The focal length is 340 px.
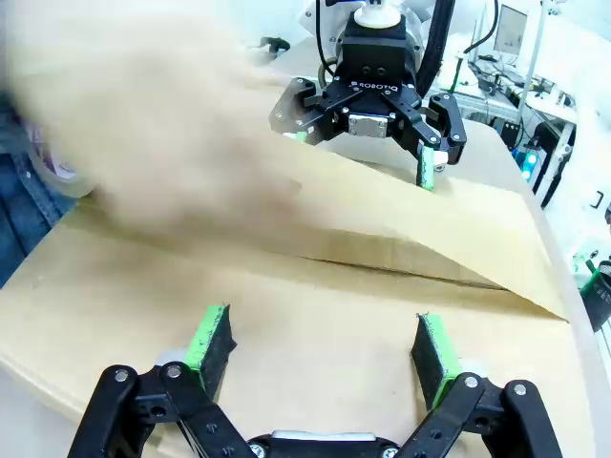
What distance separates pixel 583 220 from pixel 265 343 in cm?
50.3

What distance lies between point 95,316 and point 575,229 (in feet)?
1.916

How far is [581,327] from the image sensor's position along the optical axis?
0.782 ft

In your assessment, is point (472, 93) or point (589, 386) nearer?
point (589, 386)

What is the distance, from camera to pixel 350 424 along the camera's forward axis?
0.428ft

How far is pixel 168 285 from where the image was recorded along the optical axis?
0.189m

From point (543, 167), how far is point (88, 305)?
1.545 m

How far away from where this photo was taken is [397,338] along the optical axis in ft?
0.551

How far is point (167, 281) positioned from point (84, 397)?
8.4 centimetres

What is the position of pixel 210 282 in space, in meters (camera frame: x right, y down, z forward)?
(-0.059, 0.021, 0.193)

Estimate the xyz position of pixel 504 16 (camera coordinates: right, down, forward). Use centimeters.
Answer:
(88.0, -105.7, 115.3)

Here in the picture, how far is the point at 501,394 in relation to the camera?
0.094m

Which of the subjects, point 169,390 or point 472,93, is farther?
point 472,93

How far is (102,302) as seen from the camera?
175mm

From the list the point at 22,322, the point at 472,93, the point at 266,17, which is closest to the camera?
the point at 22,322

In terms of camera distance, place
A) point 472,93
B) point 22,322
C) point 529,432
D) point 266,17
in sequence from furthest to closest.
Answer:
point 266,17
point 472,93
point 22,322
point 529,432

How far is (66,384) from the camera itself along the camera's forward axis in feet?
0.444

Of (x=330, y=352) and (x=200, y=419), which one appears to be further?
(x=330, y=352)

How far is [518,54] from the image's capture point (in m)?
1.241

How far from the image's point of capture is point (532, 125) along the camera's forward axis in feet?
3.647

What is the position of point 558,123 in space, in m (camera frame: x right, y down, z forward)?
(0.970, -0.487, 1.054)

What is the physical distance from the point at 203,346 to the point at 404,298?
0.384 feet

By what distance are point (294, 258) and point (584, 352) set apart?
0.255 m
